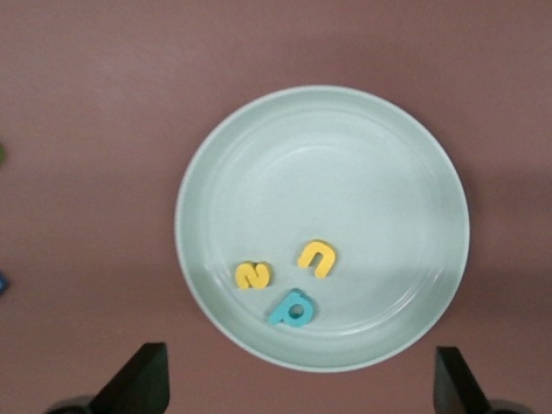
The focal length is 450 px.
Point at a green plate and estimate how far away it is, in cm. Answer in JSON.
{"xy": [332, 166], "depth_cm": 32.0}
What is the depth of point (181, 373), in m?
0.36
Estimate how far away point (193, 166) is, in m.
0.30
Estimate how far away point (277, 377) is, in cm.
35.4
